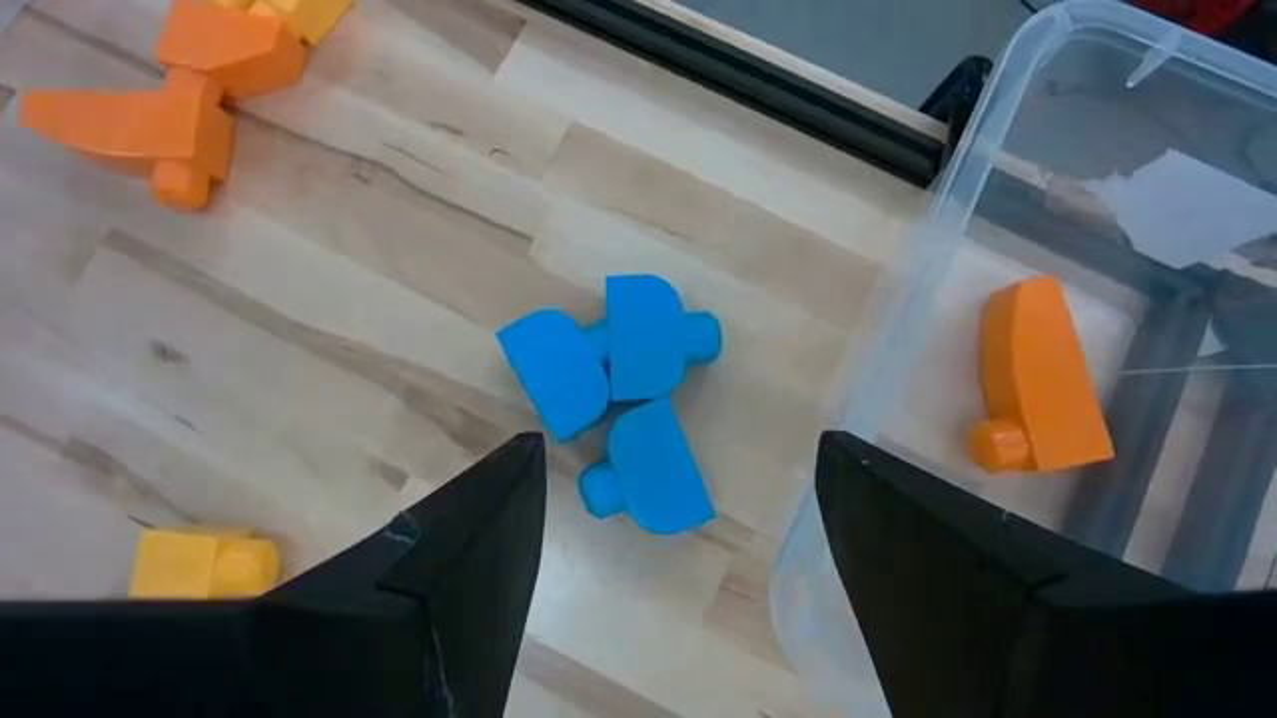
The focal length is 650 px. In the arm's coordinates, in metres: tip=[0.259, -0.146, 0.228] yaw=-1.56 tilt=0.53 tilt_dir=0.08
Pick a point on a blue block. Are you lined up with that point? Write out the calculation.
Blue block: at (649, 485)
Going straight down, the gripper lands at: (676, 464)
Offset right in the image ~ -0.013 m
Offset up in the image ~ -0.011 m
Image right, in the arm's axes = (cos(yaw), sin(yaw)) = (cos(-1.56), sin(-1.56)) = (0.011, -1.000)
Image up, in the arm's axes = (-sin(yaw), cos(yaw)) = (1.000, 0.011)
Move = offset right * image right + offset up * image up = -0.013 * (0.011, -1.000) + (-0.011) * (1.000, 0.011) = (-0.011, 0.013) m
New position = tip + move = (0.259, -0.146) + (-0.011, 0.013) = (0.248, -0.133) m
Distance to move = sqrt((-0.011)**2 + 0.013**2) = 0.017 m
Lined up (within 0.02 m)? 0.017 < 0.02, so yes
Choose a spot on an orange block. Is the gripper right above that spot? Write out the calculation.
Orange block: at (1044, 431)
Going straight down, the gripper lands at: (676, 464)
Offset right in the image ~ 0.180 m
Offset up in the image ~ 0.015 m
Image right, in the arm's axes = (cos(yaw), sin(yaw)) = (cos(-1.56), sin(-1.56)) = (0.011, -1.000)
Image up, in the arm's axes = (-sin(yaw), cos(yaw)) = (1.000, 0.011)
Move = offset right * image right + offset up * image up = 0.180 * (0.011, -1.000) + 0.015 * (1.000, 0.011) = (0.017, -0.180) m
New position = tip + move = (0.259, -0.146) + (0.017, -0.180) = (0.276, -0.326) m
Distance to move = sqrt(0.017**2 + (-0.180)**2) = 0.181 m
Lined up (within 0.02 m)? 0.181 >= 0.02, so no
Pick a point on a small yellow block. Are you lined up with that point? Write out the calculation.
Small yellow block: at (192, 565)
Going straight down, the gripper lands at: (676, 464)
Offset right in the image ~ -0.233 m
Offset up in the image ~ -0.049 m
Image right, in the arm's axes = (cos(yaw), sin(yaw)) = (cos(-1.56), sin(-1.56)) = (0.011, -1.000)
Image up, in the arm's axes = (-sin(yaw), cos(yaw)) = (1.000, 0.011)
Move = offset right * image right + offset up * image up = -0.233 * (0.011, -1.000) + (-0.049) * (1.000, 0.011) = (-0.052, 0.232) m
New position = tip + move = (0.259, -0.146) + (-0.052, 0.232) = (0.207, 0.086) m
Distance to move = sqrt((-0.052)**2 + 0.232**2) = 0.238 m
Lined up (within 0.02 m)? 0.238 >= 0.02, so no
